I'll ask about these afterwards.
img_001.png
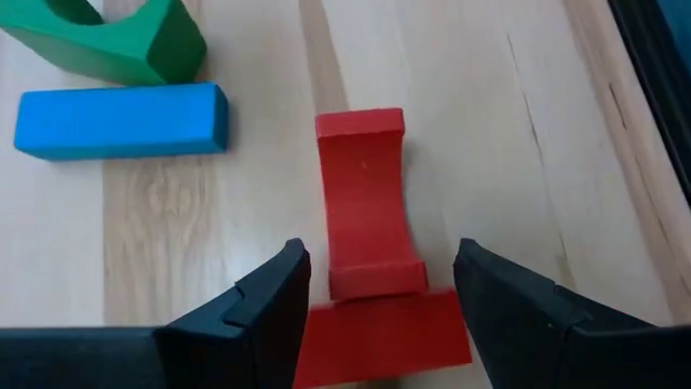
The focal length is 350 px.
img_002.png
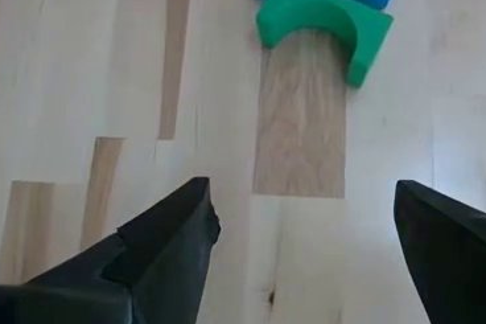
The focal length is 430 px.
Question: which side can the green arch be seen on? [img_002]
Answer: Right

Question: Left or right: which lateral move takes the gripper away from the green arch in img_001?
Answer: Right

